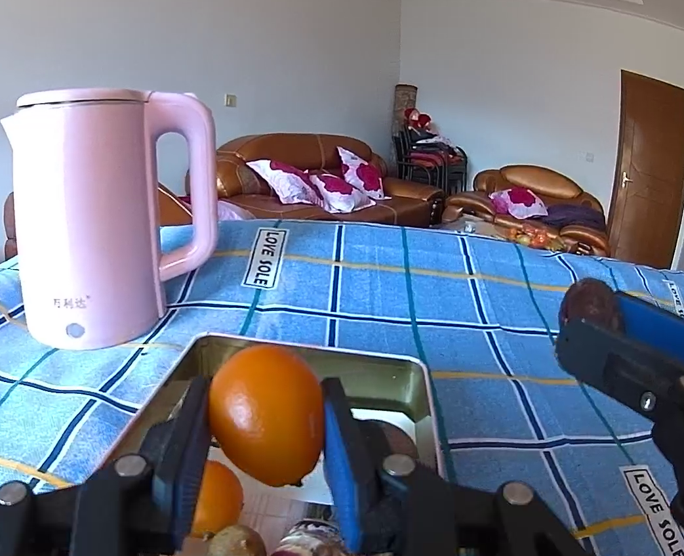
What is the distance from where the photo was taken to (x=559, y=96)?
3.461 m

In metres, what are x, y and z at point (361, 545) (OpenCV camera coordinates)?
(0.006, 0.052, 0.067)

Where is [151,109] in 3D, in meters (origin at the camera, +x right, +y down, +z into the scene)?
(-0.149, -0.140, 0.279)

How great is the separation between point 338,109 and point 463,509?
12.651 feet

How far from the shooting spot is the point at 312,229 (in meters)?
0.475

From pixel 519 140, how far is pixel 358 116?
1.749 m

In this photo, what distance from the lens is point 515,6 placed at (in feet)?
11.078

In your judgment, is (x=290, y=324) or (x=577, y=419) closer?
(x=577, y=419)

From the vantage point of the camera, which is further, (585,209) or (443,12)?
(443,12)

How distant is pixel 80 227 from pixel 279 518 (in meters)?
0.251

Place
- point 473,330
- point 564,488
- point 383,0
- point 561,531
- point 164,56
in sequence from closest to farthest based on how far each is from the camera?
point 561,531
point 564,488
point 473,330
point 164,56
point 383,0

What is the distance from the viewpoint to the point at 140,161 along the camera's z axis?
28.7 cm

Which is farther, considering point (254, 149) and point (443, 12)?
point (443, 12)

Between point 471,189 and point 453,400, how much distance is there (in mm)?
4250

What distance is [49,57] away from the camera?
57.36 inches

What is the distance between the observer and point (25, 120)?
218mm

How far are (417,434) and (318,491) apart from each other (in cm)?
6.2

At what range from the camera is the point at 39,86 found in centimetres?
147.1

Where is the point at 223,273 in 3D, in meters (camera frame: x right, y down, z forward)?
(-0.125, -0.005, 0.412)

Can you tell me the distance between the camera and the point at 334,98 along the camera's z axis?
3.488 m

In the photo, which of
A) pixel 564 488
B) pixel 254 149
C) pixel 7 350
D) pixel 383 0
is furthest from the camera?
pixel 383 0

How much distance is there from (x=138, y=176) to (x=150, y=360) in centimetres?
15.0

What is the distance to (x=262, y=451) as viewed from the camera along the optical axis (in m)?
0.096
